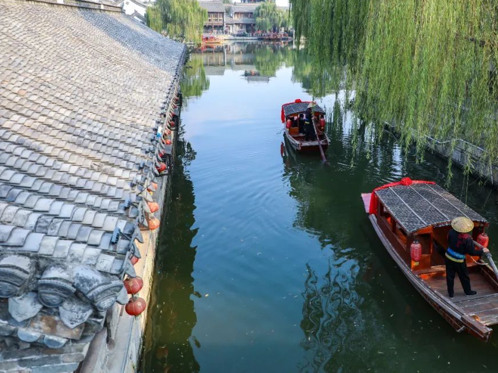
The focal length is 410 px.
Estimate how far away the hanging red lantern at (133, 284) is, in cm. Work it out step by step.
Edges: (124, 284), (143, 284)
Actual span ≈ 22.7 cm
Span in pixels = 143 - 124 = 19 px
Distance = focal length * actual span / span in pixels = 410 * 22.7 / 19 = 489.8 cm
